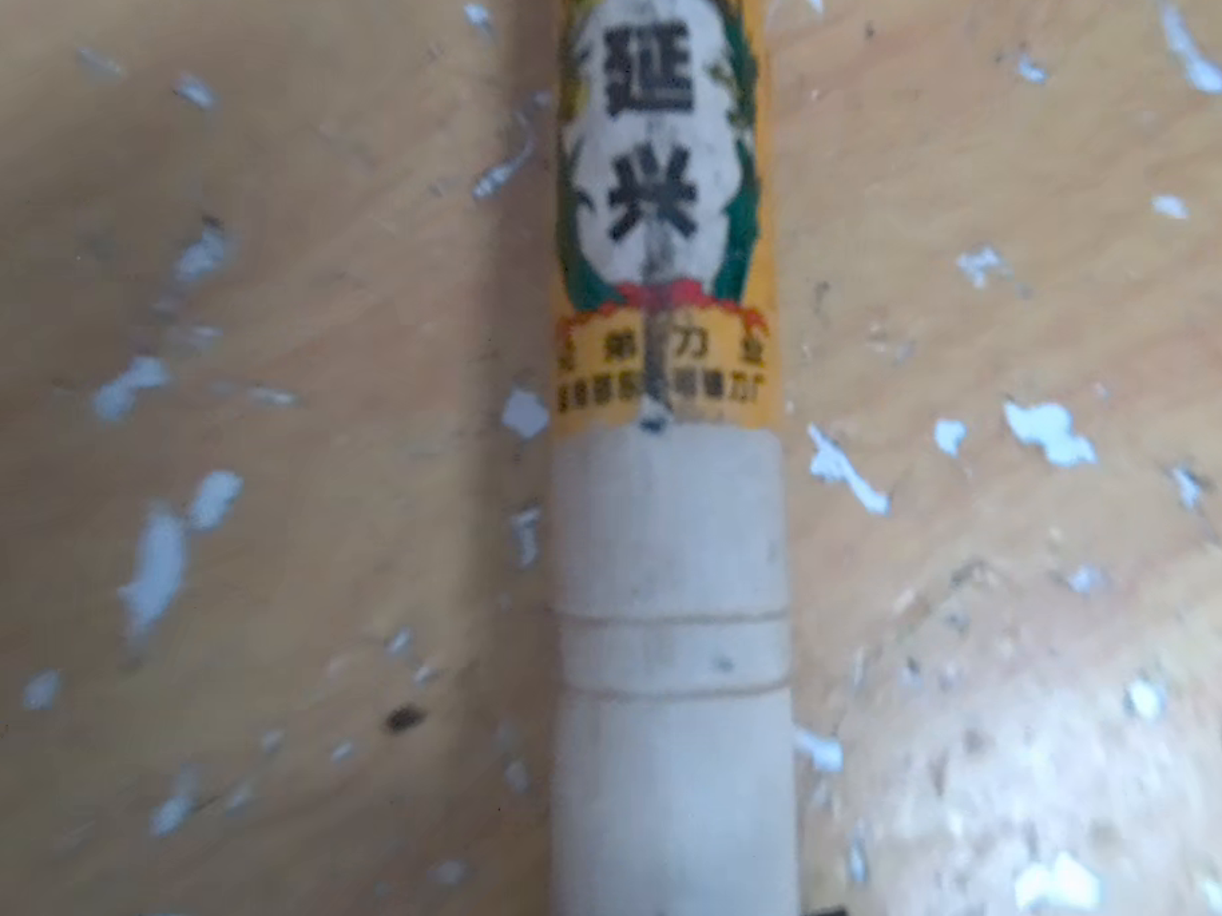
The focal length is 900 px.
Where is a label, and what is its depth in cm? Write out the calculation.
Location: (670, 348)
Opposite edges: (558, 94), (765, 86)
Span in pixels = √((765 − 558)² + (94 − 86)²) = 207 px
Actual span ≈ 2.1 cm
Distance from the camera = focal length × actual span / span in pixels = 900 × 2.1 / 207 = 9.1 cm
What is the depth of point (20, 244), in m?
0.102
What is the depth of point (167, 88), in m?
0.102
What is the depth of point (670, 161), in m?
0.085
